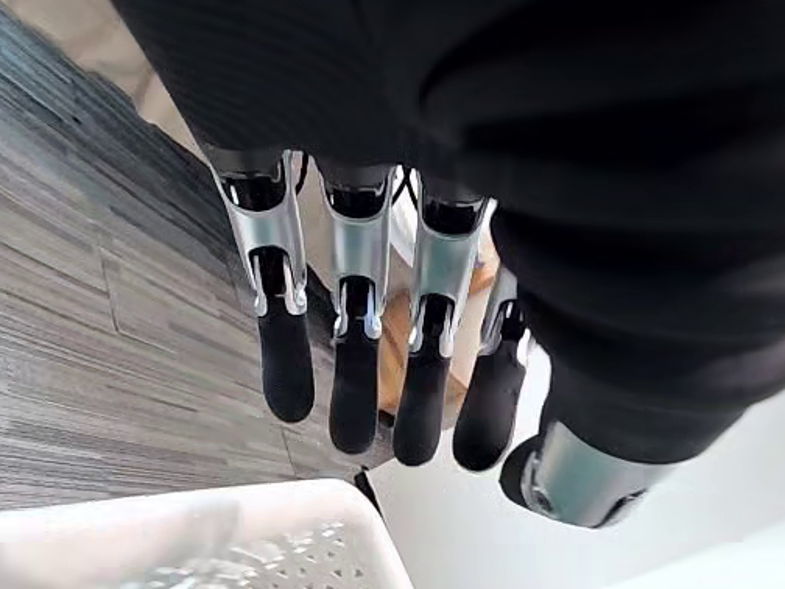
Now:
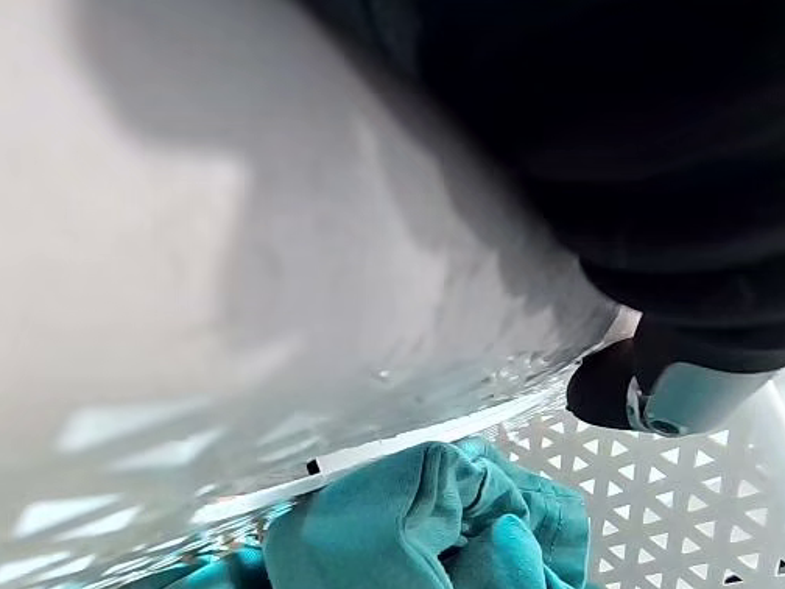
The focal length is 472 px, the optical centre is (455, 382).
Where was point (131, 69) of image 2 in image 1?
out of view
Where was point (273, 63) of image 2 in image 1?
out of view
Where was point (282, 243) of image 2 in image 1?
out of view
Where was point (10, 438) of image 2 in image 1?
out of view
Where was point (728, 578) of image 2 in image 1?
out of view
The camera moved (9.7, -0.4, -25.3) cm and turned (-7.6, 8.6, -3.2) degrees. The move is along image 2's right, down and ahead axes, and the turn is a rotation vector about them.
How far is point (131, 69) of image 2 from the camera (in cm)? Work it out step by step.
In image 1: out of view, so can't triangulate
Depth by eye ≈ 3.1 cm
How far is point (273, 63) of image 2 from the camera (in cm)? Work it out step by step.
In image 1: out of view, so can't triangulate
Depth by eye ≈ 3.5 cm
